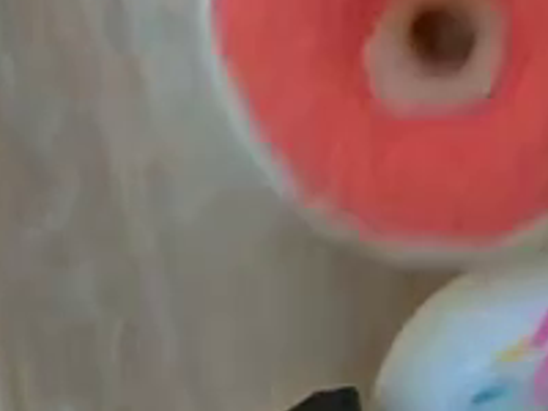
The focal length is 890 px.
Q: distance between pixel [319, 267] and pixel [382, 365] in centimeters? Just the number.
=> 1.5
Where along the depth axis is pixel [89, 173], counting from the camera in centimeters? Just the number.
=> 11.6
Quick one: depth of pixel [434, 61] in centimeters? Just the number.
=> 8.4
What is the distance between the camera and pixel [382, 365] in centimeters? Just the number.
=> 11.1
